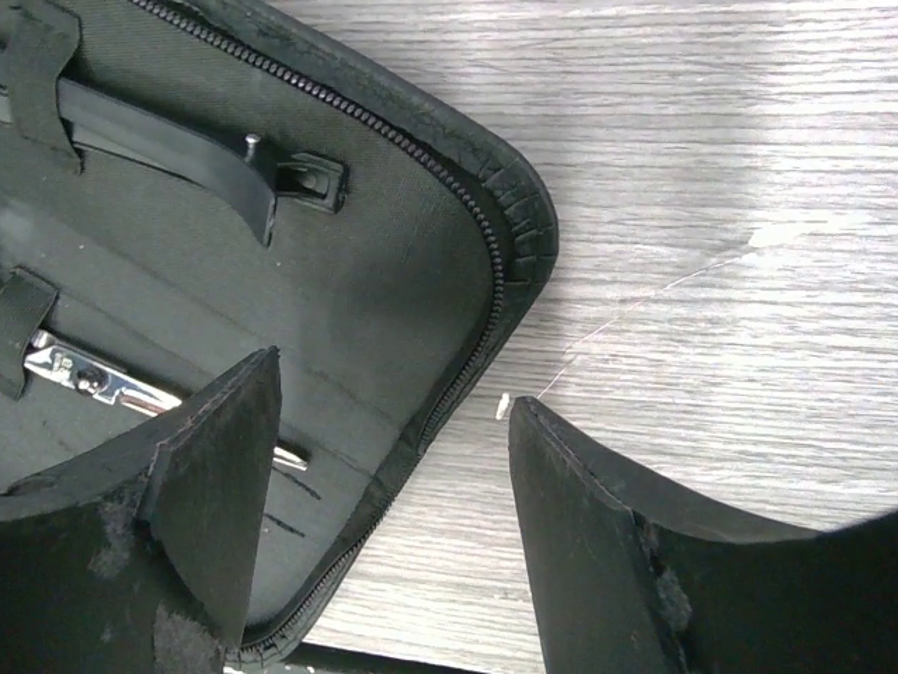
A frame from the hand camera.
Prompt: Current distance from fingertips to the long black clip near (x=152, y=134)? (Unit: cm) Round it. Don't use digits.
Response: nine centimetres

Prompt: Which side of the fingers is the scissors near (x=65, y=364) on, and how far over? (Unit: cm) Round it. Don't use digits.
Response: left by ten centimetres

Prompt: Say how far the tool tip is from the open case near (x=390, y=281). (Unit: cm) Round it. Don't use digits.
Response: four centimetres

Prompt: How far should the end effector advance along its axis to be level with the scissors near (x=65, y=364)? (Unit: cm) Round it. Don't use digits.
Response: three centimetres

